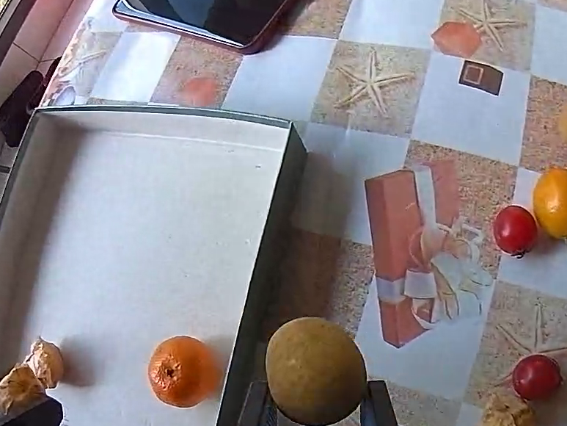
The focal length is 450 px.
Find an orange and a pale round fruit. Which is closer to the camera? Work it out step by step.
Orange: pixel (564, 199), depth: about 18.7 cm
Pale round fruit: pixel (315, 372), depth: about 10.3 cm
Comparison: 10.3 < 18.7
Closer to the camera: pale round fruit
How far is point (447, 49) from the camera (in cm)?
23.9
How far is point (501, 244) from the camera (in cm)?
20.7
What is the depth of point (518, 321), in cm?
21.0
